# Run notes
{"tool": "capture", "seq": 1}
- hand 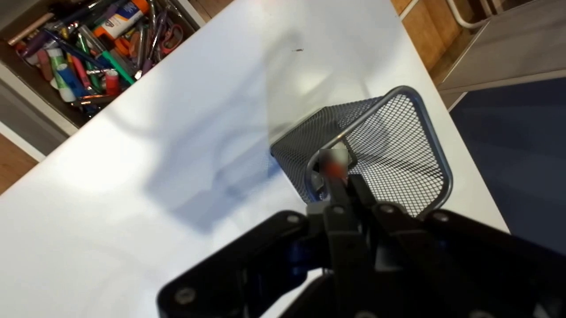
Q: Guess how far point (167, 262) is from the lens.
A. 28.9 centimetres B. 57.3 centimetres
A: A.
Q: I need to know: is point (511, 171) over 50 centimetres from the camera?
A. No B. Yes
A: B.
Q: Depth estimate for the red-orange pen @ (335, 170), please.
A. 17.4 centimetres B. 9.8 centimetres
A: A.
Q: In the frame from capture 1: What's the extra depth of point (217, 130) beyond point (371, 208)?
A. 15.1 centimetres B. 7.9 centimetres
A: A.
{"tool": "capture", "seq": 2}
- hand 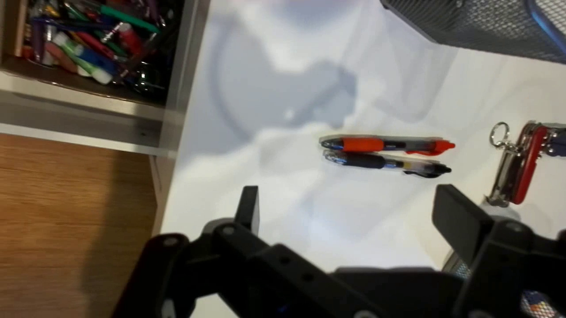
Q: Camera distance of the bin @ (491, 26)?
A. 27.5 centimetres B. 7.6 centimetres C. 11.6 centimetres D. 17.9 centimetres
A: D.
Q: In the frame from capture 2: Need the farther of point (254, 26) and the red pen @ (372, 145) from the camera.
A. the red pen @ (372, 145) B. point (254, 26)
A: A.
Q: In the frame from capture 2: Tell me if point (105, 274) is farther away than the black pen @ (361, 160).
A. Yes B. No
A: A.
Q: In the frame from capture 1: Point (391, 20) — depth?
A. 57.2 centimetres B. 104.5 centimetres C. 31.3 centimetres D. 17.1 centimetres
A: C.
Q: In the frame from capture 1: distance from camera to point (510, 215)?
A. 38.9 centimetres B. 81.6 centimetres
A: B.
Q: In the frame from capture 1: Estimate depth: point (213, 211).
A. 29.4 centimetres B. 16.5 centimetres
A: A.
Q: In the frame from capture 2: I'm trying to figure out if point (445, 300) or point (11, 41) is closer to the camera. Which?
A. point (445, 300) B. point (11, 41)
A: A.
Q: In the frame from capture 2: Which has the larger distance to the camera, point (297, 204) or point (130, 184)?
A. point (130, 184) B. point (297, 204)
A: A.
